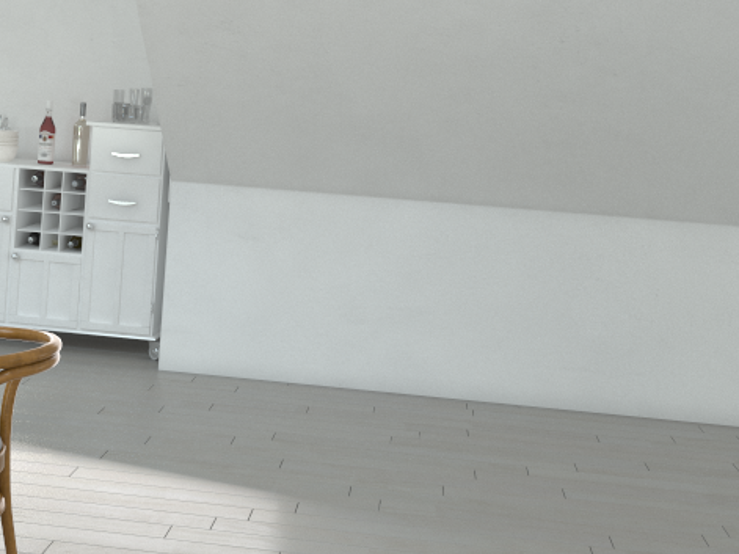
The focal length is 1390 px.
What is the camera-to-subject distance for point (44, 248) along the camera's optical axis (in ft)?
22.7

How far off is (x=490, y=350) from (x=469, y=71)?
1515mm

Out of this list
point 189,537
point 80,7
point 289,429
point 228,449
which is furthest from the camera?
point 80,7

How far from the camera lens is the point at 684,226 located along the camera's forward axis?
6488 mm

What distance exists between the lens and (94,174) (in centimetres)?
678

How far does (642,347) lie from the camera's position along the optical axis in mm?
6565

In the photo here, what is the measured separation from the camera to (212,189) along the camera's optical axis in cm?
656

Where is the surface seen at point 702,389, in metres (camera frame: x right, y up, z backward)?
(1.50, -0.50, -6.58)

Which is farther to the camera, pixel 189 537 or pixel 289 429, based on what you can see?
pixel 289 429

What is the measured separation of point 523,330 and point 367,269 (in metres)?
0.77

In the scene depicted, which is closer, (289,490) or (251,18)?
(289,490)

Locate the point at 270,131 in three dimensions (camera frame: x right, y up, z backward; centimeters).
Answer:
(-44, 65, -613)

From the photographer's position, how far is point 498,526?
186 inches

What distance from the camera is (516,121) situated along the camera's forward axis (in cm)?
592

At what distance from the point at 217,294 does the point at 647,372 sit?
202 cm

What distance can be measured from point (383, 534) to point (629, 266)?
8.10ft

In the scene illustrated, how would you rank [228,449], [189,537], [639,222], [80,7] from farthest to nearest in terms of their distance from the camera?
[80,7] > [639,222] > [228,449] > [189,537]

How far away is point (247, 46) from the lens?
5.62 metres

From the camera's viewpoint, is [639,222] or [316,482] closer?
[316,482]

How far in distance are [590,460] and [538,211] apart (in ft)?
4.28

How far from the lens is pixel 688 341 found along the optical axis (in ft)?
21.5

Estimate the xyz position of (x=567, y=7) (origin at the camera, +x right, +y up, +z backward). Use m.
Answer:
(0.75, 1.02, -5.25)

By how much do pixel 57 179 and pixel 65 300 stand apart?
641 mm
